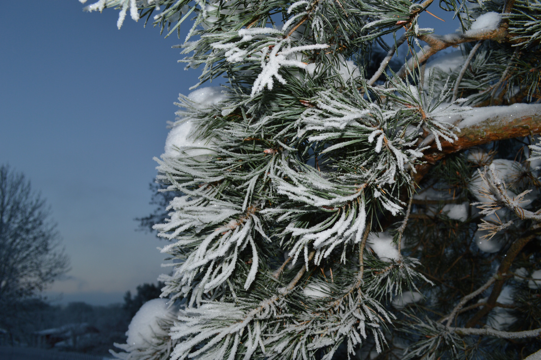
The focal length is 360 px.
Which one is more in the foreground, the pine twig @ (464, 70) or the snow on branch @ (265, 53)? Of the snow on branch @ (265, 53) and the pine twig @ (464, 70), the one nearer the lens is the snow on branch.
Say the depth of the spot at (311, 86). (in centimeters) Relative to the camera, the spot at (311, 86) sits at a depth of 36.4 cm.
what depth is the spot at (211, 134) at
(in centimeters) The spot at (211, 134) is at a depth of 43.5 cm.
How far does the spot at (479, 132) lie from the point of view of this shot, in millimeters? The camera is separated from the spot at (479, 132) by 409 mm.
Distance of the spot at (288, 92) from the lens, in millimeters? The range from the camera to the spot at (288, 92) is 378 mm.
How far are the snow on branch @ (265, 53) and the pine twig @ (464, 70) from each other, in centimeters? Straight-line distance, the snow on branch @ (265, 53) to the pine twig @ (464, 70): 30.2 cm.
